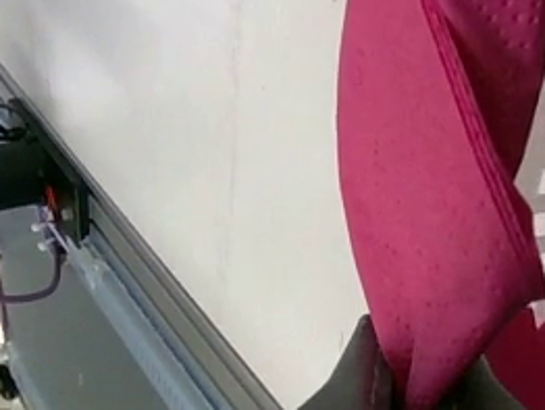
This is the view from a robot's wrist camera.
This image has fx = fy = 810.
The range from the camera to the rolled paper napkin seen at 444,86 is 9.4 cm.
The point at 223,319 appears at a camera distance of 55.6 cm.
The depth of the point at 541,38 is 9.0 cm.
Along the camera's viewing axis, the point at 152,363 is 69.2 cm out.
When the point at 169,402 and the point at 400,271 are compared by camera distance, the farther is the point at 169,402.
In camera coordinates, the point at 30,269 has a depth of 100.5 cm.
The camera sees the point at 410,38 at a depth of 9.7 cm.
